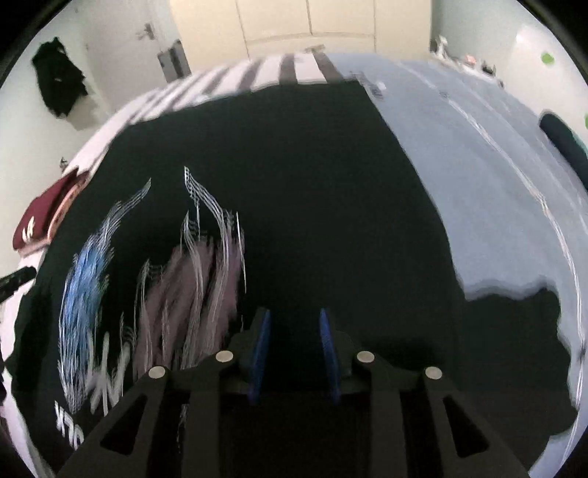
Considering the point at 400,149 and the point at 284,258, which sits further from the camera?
the point at 400,149

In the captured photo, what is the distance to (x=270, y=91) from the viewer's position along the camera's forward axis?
0.35 m

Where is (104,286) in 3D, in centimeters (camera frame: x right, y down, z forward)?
(-19.8, 3.2, 17.7)

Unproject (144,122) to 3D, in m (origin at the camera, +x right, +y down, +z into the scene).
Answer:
(-0.339, -0.301, 0.373)

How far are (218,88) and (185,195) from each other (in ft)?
1.39

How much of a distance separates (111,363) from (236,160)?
9.87 inches

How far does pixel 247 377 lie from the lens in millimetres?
77

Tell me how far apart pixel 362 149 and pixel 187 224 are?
20.8 centimetres

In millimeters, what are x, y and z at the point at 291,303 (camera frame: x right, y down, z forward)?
(-2, 33, 158)

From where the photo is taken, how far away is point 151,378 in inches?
2.55

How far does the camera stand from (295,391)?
126 mm

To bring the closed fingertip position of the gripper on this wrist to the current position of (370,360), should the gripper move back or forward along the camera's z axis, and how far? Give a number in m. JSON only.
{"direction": "back", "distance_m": 0.049}

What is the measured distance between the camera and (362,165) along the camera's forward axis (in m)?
0.22

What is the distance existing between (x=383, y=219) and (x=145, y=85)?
2.47 m

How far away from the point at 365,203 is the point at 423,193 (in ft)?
0.23

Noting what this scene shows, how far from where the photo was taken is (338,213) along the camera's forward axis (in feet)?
0.63

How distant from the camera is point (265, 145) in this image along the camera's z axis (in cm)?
25.3

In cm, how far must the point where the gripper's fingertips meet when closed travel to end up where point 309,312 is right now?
2.7

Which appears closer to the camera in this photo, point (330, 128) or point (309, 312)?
point (309, 312)

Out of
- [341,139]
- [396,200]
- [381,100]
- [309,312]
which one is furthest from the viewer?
[381,100]

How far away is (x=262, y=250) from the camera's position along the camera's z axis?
0.18 meters

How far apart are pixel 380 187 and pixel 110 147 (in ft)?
1.77

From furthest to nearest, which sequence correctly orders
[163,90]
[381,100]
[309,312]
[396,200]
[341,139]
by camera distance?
[163,90], [381,100], [341,139], [396,200], [309,312]

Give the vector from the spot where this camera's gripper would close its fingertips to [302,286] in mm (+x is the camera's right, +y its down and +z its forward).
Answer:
(5, -15, 35)

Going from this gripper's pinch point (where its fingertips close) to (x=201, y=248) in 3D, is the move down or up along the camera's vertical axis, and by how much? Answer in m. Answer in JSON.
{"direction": "up", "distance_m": 0.043}

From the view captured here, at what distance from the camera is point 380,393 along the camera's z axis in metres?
0.06

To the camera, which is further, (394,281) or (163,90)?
(163,90)
